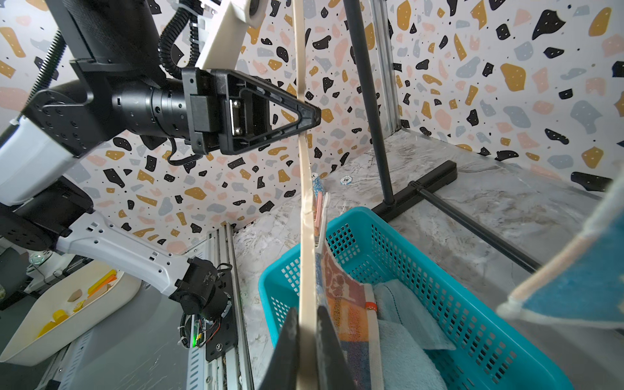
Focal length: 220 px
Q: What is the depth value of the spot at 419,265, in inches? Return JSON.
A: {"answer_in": 13.5}
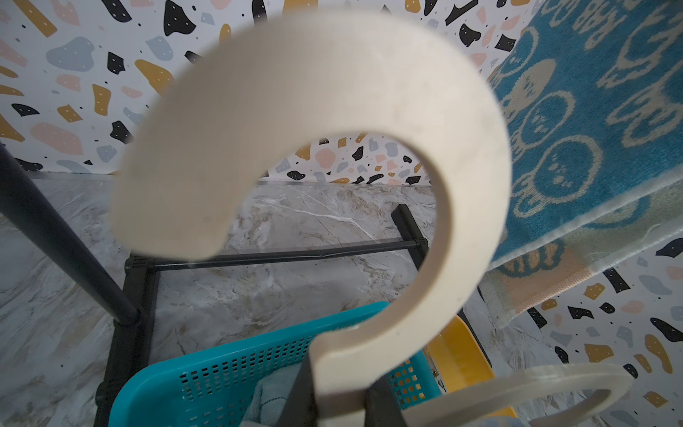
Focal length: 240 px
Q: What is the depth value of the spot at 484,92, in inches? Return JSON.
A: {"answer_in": 1.7}
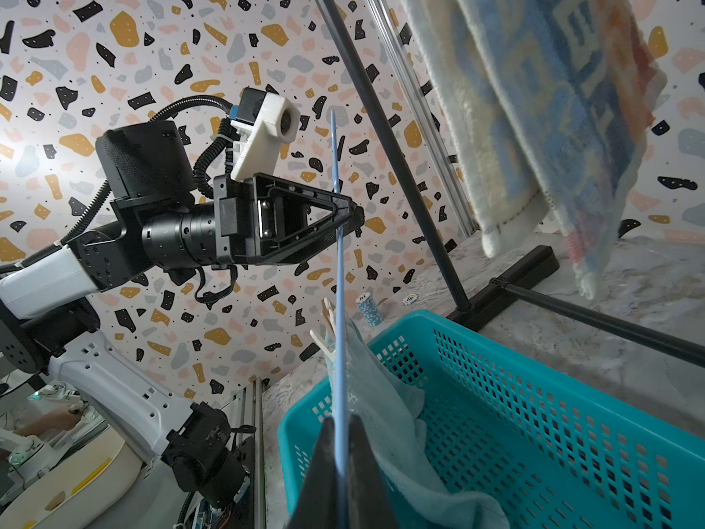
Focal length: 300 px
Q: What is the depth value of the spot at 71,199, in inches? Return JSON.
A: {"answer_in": 24.6}
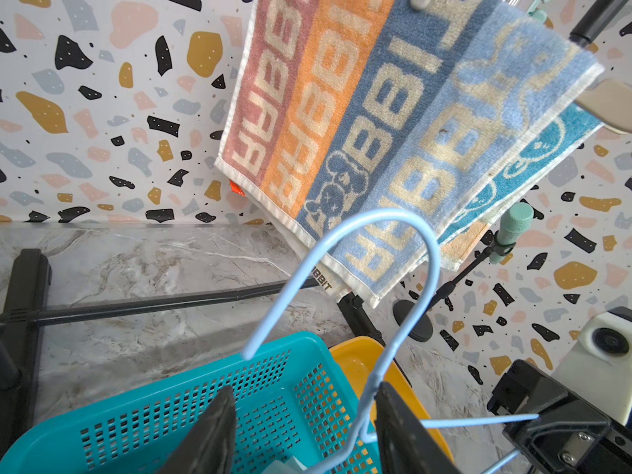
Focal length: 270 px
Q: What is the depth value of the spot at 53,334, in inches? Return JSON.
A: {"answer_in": 13.8}
